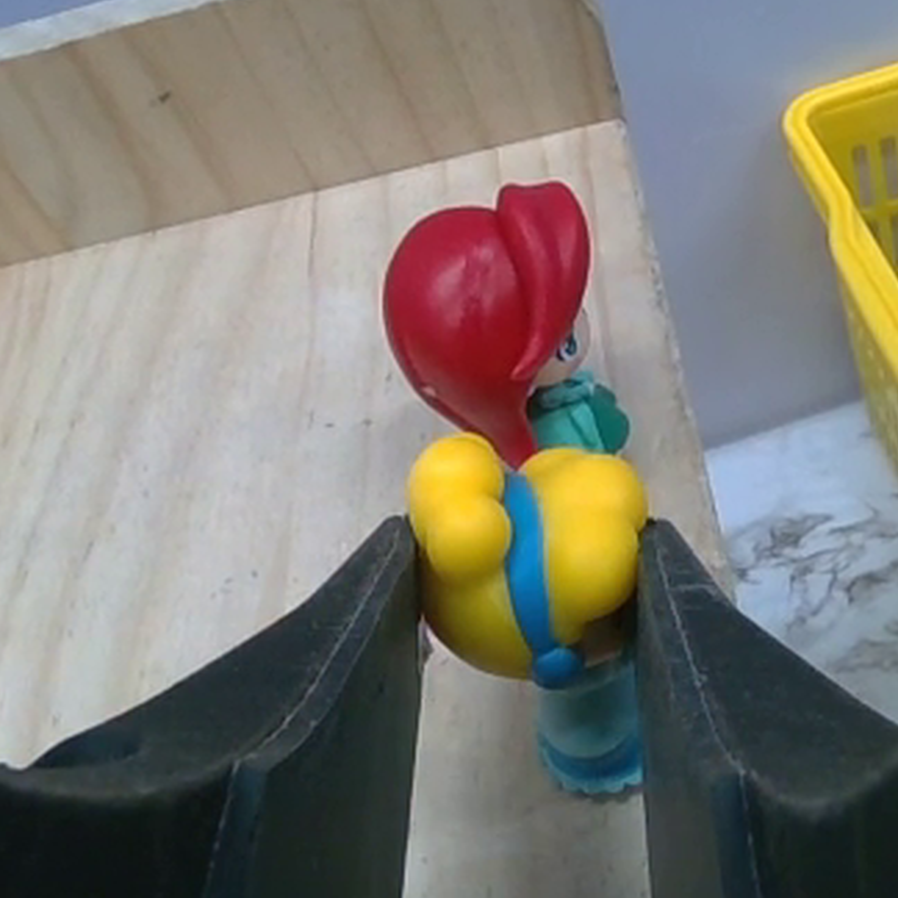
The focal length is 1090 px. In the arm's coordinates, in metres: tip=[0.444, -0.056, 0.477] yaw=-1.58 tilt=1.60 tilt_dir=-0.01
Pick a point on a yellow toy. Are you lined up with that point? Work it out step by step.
Yellow toy: pixel (530, 552)
Going straight down, the gripper lands at: (531, 543)
Offset right in the image ≈ 0.004 m
Offset up in the image ≈ -0.013 m
Image right, in the arm's axes = (cos(yaw), sin(yaw)) = (cos(-1.58), sin(-1.58)) = (-0.009, -1.000)
Image up, in the arm's axes = (-sin(yaw), cos(yaw)) = (1.000, -0.009)
Move = offset right × image right + offset up × image up = 0.004 × (-0.009, -1.000) + (-0.013) × (1.000, -0.009) = (-0.013, -0.004) m
Goal = tip + move = (0.444, -0.056) + (-0.013, -0.004) = (0.431, -0.060) m
Distance to move = √((-0.013)² + (-0.004)²) = 0.014 m
Lined up (within 0.02 m)? 0.014 < 0.02, so yes
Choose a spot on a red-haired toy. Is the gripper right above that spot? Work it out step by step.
Red-haired toy: pixel (489, 325)
Going straight down, the gripper lands at: (531, 543)
Offset right in the image ≈ -0.004 m
Offset up in the image ≈ 0.032 m
Image right, in the arm's axes = (cos(yaw), sin(yaw)) = (cos(-1.58), sin(-1.58)) = (-0.009, -1.000)
Image up, in the arm's axes = (-sin(yaw), cos(yaw)) = (1.000, -0.009)
Move = offset right × image right + offset up × image up = -0.004 × (-0.009, -1.000) + 0.032 × (1.000, -0.009) = (0.032, 0.004) m
Goal = tip + move = (0.444, -0.056) + (0.032, 0.004) = (0.476, -0.052) m
Distance to move = √(0.032² + 0.004²) = 0.032 m
Lined up (within 0.02 m)? 0.032 ≥ 0.02, so no
